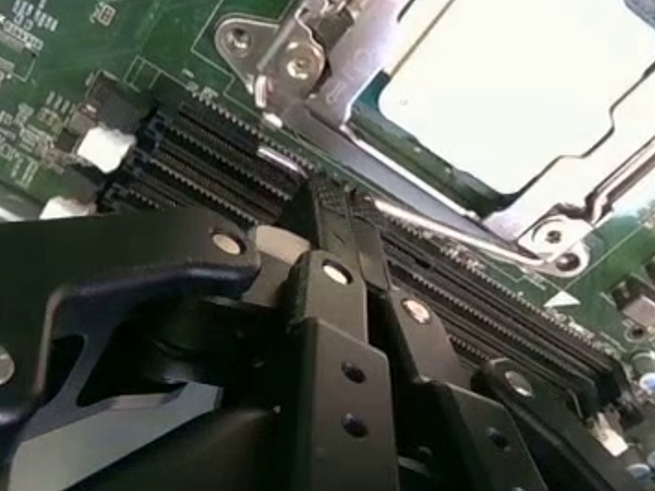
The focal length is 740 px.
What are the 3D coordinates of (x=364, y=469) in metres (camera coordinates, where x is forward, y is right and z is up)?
(0.076, 0.004, -0.023)

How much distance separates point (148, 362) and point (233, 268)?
0.02 metres

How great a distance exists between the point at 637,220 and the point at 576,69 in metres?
0.05

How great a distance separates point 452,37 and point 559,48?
0.067ft

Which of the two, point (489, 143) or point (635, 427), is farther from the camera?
point (635, 427)

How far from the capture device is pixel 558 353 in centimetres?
19.4

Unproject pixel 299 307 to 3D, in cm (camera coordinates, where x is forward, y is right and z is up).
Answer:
(10.6, -0.4, -0.9)

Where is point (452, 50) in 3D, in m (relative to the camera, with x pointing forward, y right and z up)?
(0.143, 0.024, 0.037)

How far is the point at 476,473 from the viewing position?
0.09 metres

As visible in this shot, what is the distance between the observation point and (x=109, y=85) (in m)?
0.15

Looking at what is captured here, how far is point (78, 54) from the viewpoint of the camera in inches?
5.98

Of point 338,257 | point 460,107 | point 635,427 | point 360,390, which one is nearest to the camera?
point 360,390

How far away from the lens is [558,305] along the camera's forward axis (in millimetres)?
189

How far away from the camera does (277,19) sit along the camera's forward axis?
147mm

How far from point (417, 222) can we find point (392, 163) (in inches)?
0.80

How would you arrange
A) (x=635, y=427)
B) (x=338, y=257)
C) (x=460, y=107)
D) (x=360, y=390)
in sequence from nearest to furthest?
(x=360, y=390)
(x=338, y=257)
(x=460, y=107)
(x=635, y=427)

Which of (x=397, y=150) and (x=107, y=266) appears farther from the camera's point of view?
(x=397, y=150)

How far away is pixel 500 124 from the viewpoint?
0.15 metres

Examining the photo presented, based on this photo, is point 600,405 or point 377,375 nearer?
point 377,375

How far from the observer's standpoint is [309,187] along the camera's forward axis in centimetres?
15.1

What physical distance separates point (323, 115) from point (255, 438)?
0.286ft

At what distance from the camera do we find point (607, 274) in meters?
0.18

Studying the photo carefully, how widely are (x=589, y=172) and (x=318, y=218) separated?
0.204 ft
